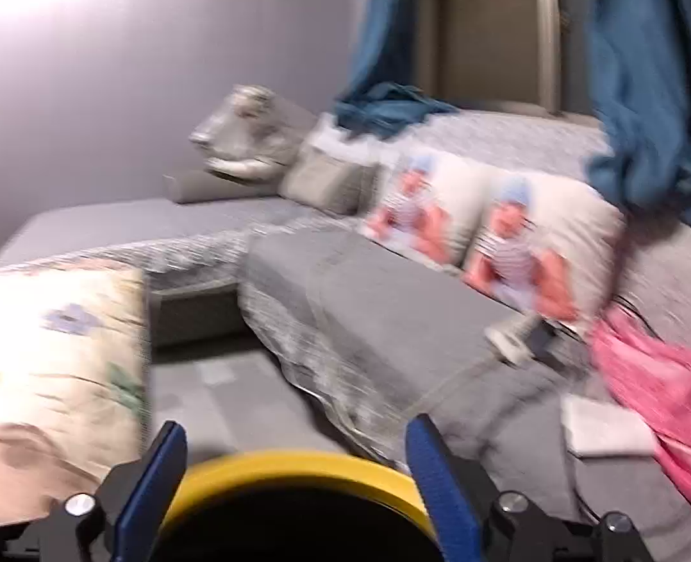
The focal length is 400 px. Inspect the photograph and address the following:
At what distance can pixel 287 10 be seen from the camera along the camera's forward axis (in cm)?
195.6

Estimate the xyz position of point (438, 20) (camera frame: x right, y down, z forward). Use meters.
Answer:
(0.551, -1.443, 1.790)

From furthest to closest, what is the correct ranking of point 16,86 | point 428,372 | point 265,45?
point 265,45 > point 16,86 > point 428,372

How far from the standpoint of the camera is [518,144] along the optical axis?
114.7cm

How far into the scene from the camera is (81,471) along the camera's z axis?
0.236 meters

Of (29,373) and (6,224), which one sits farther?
(6,224)

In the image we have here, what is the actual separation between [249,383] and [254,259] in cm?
40.2

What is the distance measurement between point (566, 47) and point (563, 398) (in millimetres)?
1551

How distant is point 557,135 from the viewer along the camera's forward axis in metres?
1.053

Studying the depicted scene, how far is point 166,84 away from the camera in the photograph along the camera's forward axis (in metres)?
1.769

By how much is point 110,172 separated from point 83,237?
2.516ft

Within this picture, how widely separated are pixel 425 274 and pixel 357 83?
1104mm

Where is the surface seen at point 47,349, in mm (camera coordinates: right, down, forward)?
(-320, 66, 333)

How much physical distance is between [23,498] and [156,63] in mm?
2155

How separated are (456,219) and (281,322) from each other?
57.4 cm

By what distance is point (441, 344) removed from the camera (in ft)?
2.224

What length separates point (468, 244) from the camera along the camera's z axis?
1.097 metres

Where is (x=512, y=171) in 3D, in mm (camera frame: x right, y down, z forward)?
(524, -348, 1123)

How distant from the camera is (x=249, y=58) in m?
1.958

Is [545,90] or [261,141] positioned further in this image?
[261,141]

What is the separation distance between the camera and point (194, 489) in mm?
242

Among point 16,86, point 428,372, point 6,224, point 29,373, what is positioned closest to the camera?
point 29,373

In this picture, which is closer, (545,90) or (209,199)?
(545,90)
